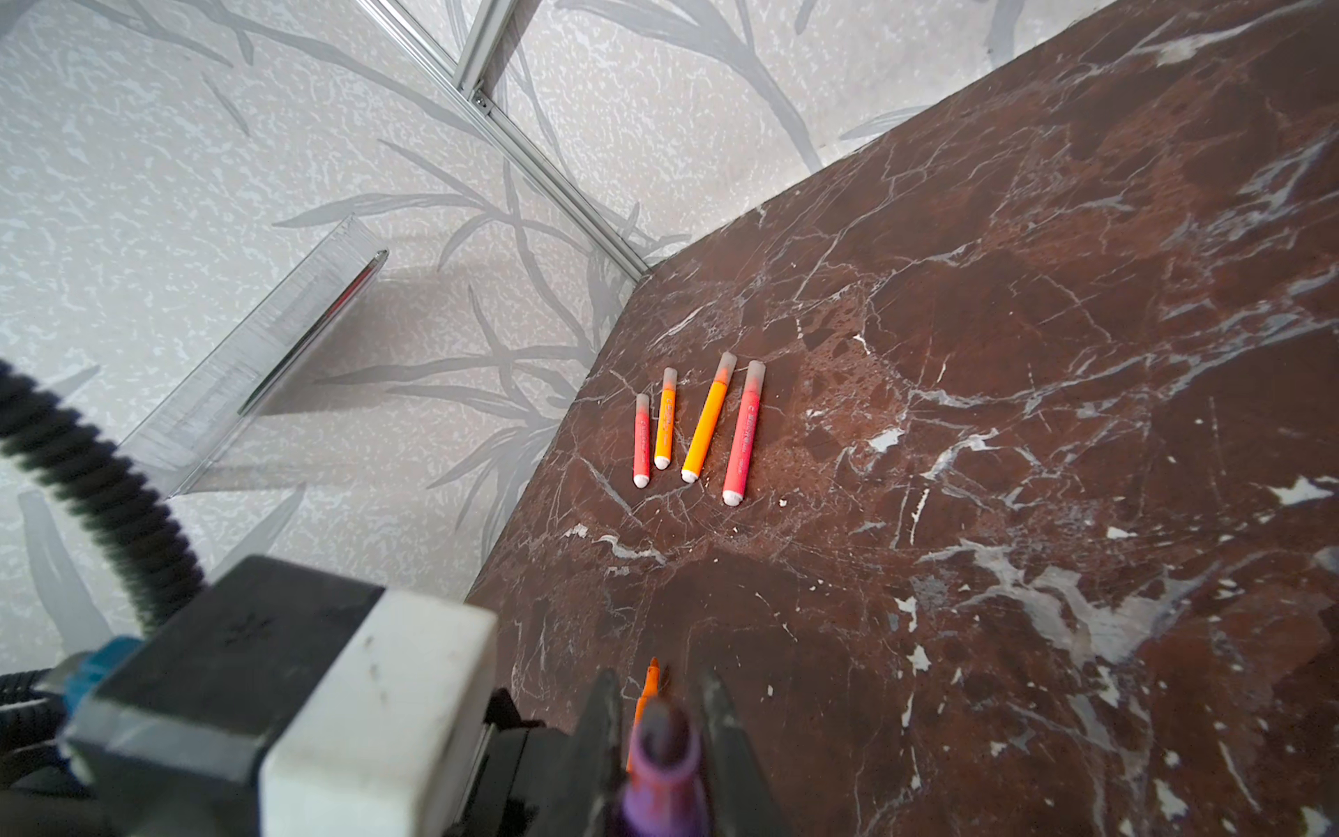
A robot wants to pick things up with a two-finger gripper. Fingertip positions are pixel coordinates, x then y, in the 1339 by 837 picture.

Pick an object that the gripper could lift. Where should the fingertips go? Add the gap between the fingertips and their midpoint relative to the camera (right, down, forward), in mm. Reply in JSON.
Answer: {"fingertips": [[725, 439], [776, 429]], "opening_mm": 55, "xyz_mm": [82, 10, 395]}

